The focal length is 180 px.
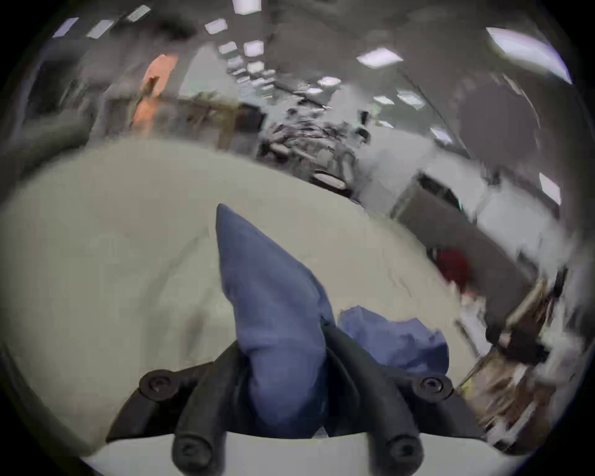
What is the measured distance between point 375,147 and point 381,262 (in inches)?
142.24

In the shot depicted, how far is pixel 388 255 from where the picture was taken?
0.59 m

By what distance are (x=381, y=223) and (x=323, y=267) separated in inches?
28.80

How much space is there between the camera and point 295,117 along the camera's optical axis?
300.8cm

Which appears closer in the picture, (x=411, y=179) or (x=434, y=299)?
(x=434, y=299)

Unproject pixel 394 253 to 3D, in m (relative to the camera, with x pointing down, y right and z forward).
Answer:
(0.056, 0.378, 0.626)

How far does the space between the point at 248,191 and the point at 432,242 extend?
1124mm

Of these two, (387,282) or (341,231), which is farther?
(341,231)

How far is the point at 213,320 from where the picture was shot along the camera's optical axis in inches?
7.26

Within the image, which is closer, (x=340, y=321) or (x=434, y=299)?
(x=340, y=321)

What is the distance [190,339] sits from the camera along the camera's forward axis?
15.2 centimetres

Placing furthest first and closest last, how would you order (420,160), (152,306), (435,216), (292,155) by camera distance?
(292,155), (420,160), (435,216), (152,306)

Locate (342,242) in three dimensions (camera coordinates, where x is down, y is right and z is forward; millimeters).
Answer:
(10, 134, 515)

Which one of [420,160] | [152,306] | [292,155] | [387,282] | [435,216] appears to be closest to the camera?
[152,306]

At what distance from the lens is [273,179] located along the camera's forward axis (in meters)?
0.76

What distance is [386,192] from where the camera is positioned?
9.234 ft

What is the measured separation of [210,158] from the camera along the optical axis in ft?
2.23

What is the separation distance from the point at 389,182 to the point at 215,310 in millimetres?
3294

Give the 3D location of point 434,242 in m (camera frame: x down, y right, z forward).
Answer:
(0.022, 0.887, 0.923)

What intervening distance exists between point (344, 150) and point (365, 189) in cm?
121.8

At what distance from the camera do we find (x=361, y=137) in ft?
6.85

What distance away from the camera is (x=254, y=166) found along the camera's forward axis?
2.736 feet

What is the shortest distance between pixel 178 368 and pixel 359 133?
2.71m
